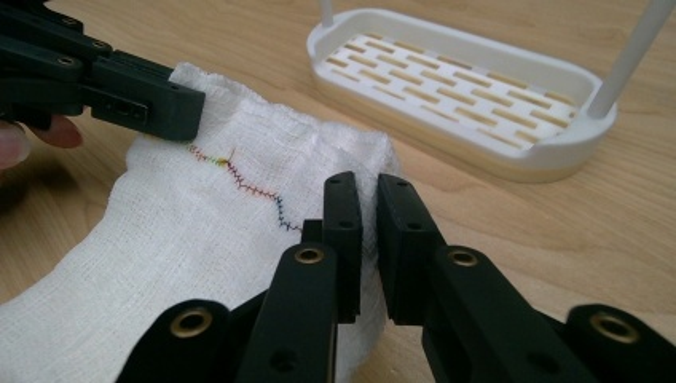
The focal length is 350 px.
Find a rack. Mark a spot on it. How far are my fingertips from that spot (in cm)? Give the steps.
Where the fingertips would meet: at (364, 218), depth ≈ 11.2 cm
Rack: at (471, 88), depth ≈ 18.8 cm
Ahead = object depth - fingertip depth = 18.8 - 11.2 = 7.6 cm
Right of the fingertips ≈ 6.4 cm
Down from the fingertips ≈ -6.5 cm
Straight-line distance = sqrt(ahead^2 + right^2 + down^2) = sqrt(7.6^2 + 6.4^2 + (-6.5)^2) = 11.9 cm
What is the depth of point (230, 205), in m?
0.133
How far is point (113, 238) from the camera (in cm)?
14.7
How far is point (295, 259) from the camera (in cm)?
7.1
